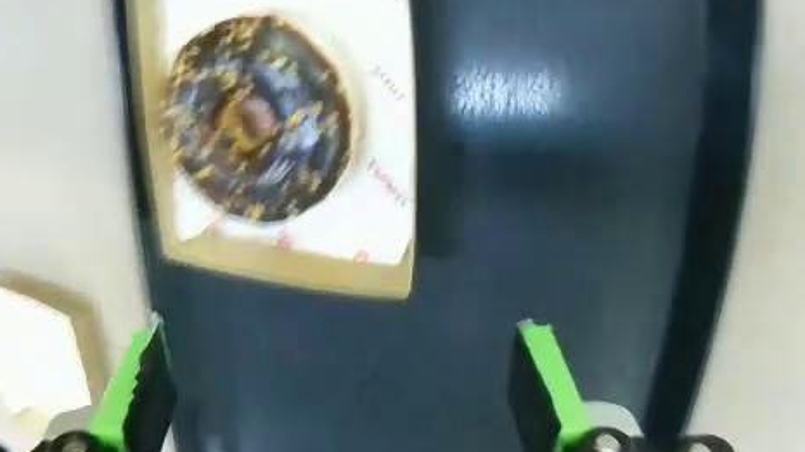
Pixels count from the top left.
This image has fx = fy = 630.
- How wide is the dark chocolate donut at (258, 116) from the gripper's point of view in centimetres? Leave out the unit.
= 8.7
